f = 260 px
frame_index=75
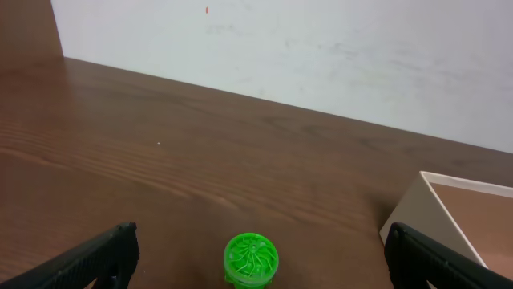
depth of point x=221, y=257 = 0.263 meters
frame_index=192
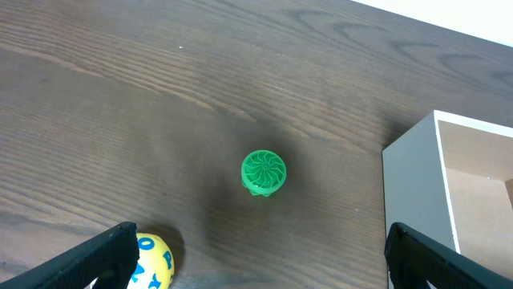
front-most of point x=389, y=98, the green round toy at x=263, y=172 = the green round toy at x=263, y=172
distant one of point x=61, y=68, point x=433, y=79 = point x=433, y=79
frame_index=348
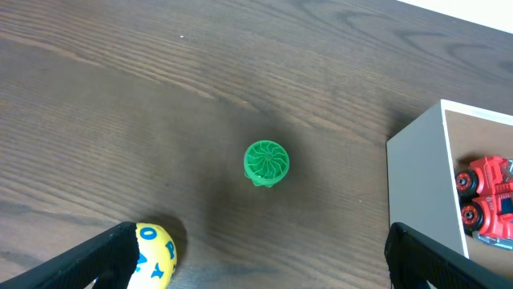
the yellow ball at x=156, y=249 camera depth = 0.212 meters
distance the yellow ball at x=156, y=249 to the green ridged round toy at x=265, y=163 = 0.137 meters
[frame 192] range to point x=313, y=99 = 0.388 meters
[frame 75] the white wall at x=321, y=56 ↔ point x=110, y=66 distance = 0.493 meters
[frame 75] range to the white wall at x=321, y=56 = 0.542 meters
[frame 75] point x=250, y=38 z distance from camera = 0.543 meters
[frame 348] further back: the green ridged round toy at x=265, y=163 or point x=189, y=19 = point x=189, y=19
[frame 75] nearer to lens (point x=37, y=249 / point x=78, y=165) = point x=37, y=249
